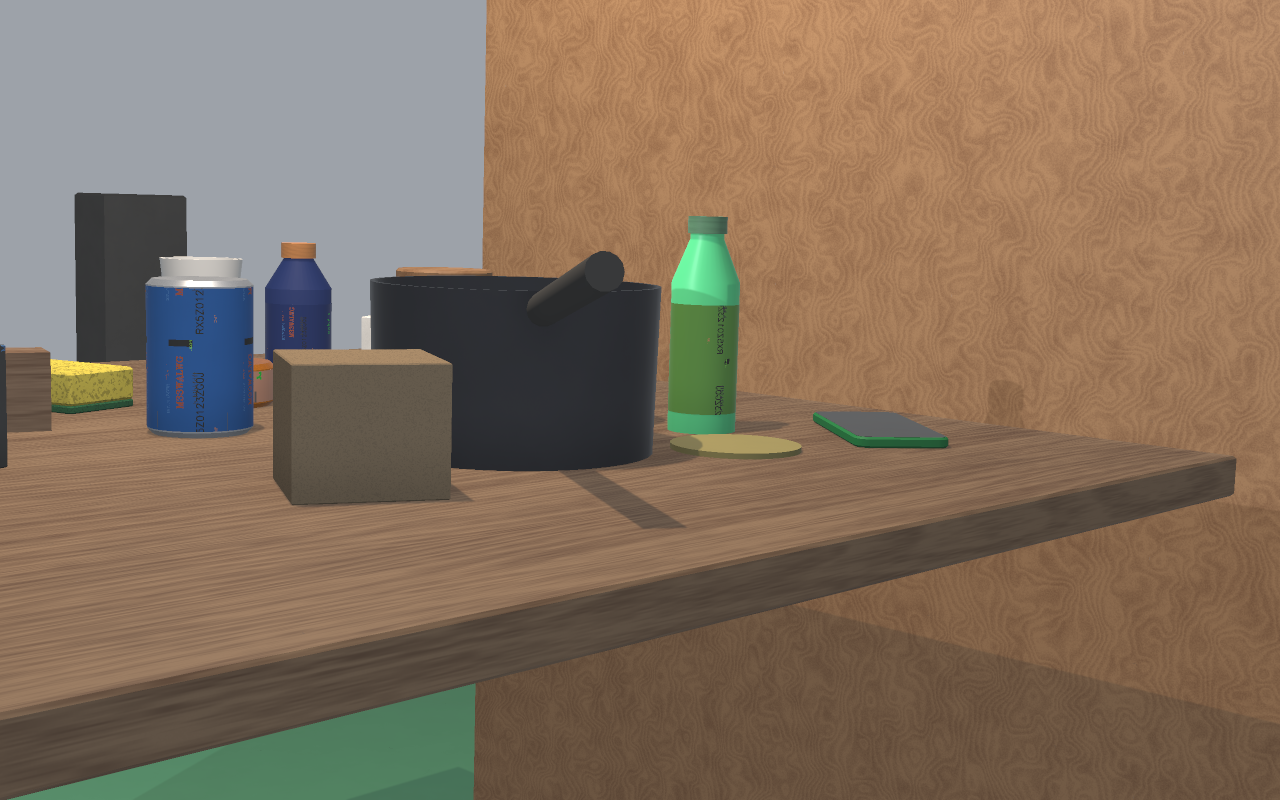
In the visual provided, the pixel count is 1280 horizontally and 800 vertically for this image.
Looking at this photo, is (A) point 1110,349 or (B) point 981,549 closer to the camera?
(B) point 981,549

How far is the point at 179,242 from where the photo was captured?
8.867 ft

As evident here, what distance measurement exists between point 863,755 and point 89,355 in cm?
161.3

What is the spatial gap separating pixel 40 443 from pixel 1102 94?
903mm

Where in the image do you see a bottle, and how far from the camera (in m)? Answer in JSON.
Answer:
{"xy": [704, 333], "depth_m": 1.206}

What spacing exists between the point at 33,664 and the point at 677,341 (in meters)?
0.70

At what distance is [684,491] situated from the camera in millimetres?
968

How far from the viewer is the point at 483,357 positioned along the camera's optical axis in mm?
1014

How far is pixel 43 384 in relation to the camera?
1133 millimetres

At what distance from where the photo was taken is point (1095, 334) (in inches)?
55.11

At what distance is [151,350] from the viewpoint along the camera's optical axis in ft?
3.69

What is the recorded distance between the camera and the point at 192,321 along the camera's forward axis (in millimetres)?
1110

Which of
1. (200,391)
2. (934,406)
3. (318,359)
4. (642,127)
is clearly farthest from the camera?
(642,127)

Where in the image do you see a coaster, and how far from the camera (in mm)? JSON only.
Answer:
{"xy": [735, 446], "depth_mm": 1131}

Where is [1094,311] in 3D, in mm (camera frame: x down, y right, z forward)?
(-77, 395, 1399)

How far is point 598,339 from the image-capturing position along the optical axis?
1031mm

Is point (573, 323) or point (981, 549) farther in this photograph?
point (573, 323)

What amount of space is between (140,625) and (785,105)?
3.658 feet

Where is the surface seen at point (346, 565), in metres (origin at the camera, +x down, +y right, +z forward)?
(0.077, -0.136, 0.748)
